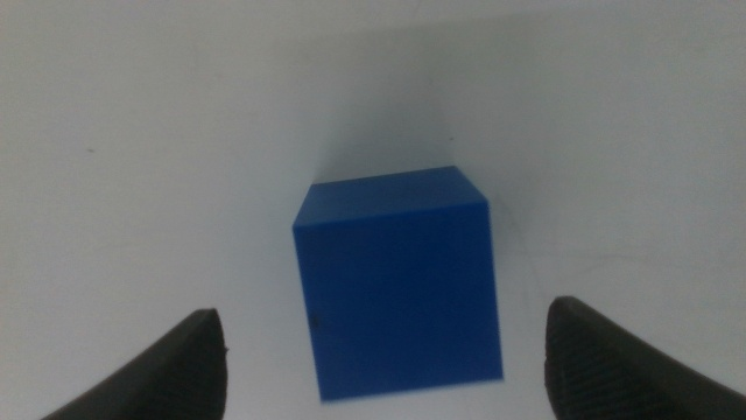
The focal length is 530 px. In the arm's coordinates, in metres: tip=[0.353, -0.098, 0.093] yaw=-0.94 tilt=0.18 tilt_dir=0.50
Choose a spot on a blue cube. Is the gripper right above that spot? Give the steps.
Blue cube: pixel (399, 280)
Spot straight below the gripper: (390, 308)
Error right in the image ~ 0.003 m
Error up in the image ~ 0.008 m
Image right, in the arm's axes = (cos(yaw), sin(yaw)) = (cos(-0.94), sin(-0.94)) = (0.590, -0.808)
Image up, in the arm's axes = (-sin(yaw), cos(yaw)) = (0.808, 0.590)
Move = error right * image right + error up * image up = 0.003 * (0.590, -0.808) + 0.008 * (0.808, 0.590) = (0.008, 0.002) m
New position = tip + move = (0.353, -0.098) + (0.008, 0.002) = (0.361, -0.096) m
Length of the move = sqrt(0.008**2 + 0.002**2) = 0.008 m
Lined up (within 0.02 m)? 0.008 < 0.02, so yes
